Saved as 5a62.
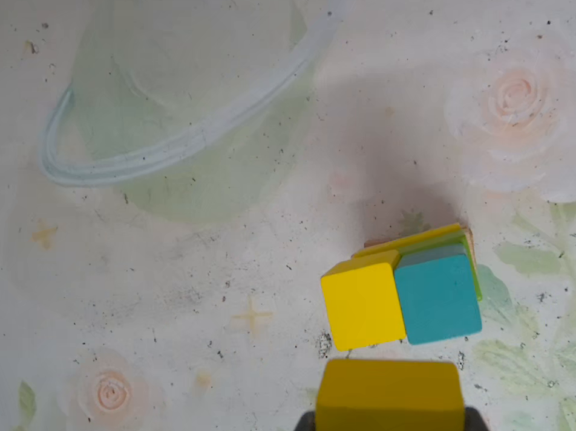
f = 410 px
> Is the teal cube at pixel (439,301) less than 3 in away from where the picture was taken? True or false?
False
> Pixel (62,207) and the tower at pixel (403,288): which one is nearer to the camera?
tower at pixel (403,288)
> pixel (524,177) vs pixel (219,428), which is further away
pixel (219,428)
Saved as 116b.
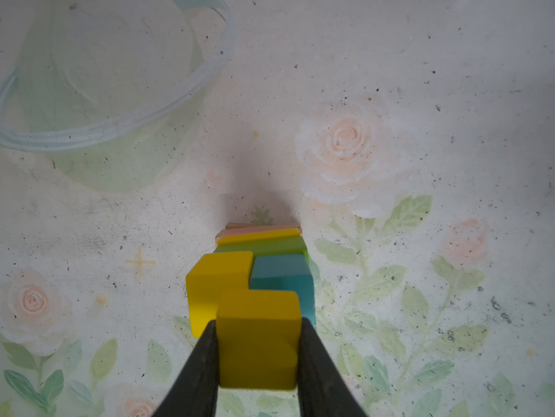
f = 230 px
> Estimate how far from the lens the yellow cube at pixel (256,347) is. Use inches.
3.2
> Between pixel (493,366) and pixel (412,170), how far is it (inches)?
8.3
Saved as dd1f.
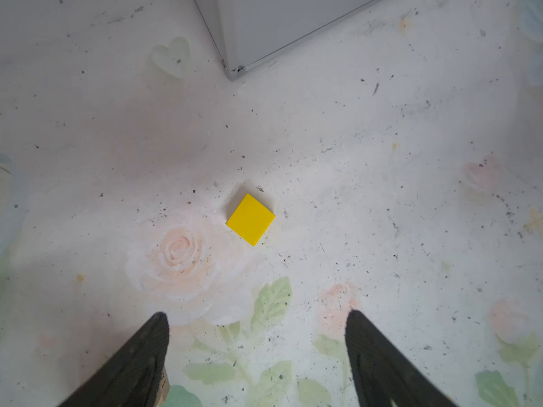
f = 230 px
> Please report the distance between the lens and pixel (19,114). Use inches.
7.1
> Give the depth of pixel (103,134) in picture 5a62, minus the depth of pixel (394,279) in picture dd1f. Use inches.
5.8
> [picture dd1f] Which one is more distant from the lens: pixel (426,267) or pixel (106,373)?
pixel (426,267)
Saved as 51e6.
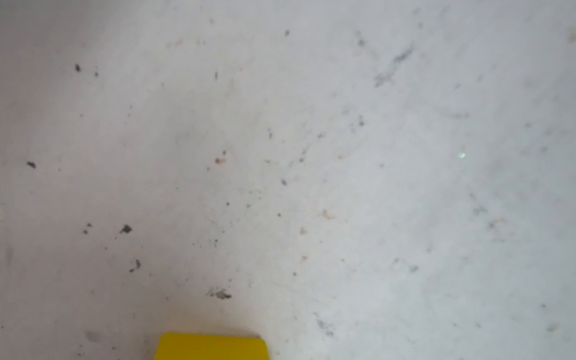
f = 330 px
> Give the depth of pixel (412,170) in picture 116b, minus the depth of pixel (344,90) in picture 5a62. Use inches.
-2.1
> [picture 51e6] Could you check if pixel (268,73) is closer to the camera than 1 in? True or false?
False
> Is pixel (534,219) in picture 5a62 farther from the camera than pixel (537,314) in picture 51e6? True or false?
True
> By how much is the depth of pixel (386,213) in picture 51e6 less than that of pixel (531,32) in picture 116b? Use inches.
5.1
